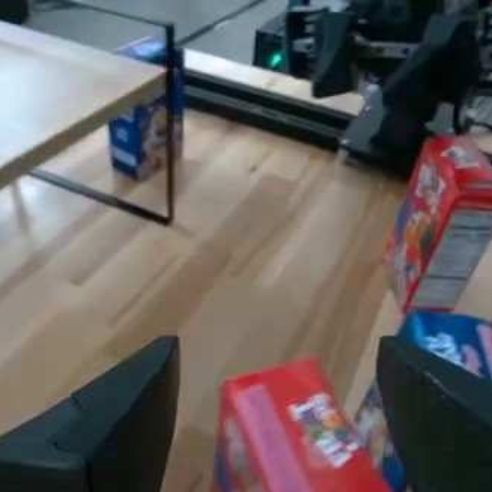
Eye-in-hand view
Please report the distance between the fingertips and the red box at pixel (456, 203). Report lengths in cm. 26.8cm.
How far ahead of the fingertips, in the direction they point, is the blue cereal box at pixel (139, 133) in cm? 39.9cm.
How far do the fingertips need to slide left or right to match up with the blue cereal box at pixel (139, 133) in cm? 11.1cm left.
